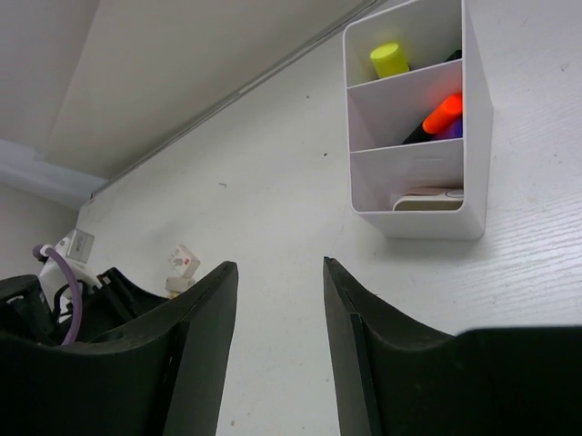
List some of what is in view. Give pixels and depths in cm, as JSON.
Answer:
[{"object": "white three-compartment plastic tub", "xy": [478, 118], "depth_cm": 28.3}]

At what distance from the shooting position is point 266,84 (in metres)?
0.583

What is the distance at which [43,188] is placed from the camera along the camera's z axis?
880mm

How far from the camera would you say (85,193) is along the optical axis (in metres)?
0.931

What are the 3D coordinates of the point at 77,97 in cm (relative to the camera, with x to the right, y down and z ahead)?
(-39.5, -22.6, 65.3)

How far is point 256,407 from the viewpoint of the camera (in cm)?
38.0

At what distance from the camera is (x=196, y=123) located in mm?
682

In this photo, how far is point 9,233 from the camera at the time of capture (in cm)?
79.8

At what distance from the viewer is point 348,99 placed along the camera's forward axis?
306mm

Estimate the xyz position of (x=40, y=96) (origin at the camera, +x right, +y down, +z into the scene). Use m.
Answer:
(-0.465, -0.229, 0.654)

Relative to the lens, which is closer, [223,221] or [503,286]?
[503,286]

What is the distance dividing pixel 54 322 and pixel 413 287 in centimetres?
33.9

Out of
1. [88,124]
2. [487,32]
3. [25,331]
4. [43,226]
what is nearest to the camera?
[25,331]

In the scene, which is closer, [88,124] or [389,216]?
[389,216]

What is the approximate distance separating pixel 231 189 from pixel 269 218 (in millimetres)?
103

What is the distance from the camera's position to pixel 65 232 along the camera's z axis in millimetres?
902

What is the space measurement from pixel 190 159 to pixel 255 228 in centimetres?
24.3
